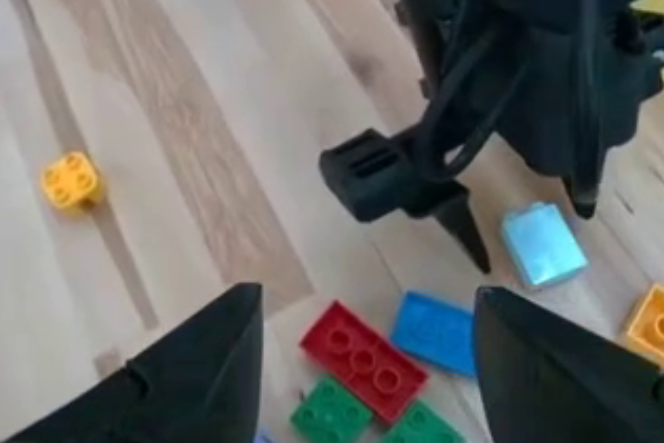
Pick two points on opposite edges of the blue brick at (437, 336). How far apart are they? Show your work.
True size ≈ 3.3 cm
Opposite edges: (428, 362), (450, 304)
Size in the image = √((450 - 428)² + (362 - 304)²) = 62 px
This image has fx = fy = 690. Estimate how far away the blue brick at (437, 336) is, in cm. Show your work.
Distance from the camera = focal length × true size / size in the image = 690 × 3.3 / 62 = 36.7 cm
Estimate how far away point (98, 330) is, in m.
0.405
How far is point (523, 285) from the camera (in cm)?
38.4
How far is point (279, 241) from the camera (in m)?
0.412
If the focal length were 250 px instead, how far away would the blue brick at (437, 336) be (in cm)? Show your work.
Distance from the camera = focal length × true size / size in the image = 250 × 3.3 / 62 = 13.3 cm
